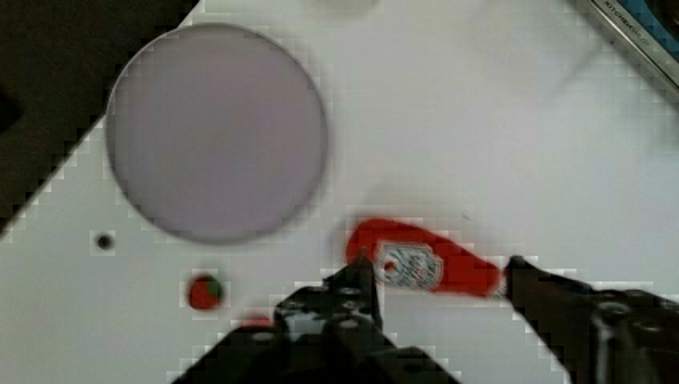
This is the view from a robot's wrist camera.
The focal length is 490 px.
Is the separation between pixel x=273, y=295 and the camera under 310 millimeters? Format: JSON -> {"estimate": false}
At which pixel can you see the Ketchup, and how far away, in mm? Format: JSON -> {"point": [425, 268], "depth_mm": 459}
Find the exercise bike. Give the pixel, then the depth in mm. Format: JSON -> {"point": null, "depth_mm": null}
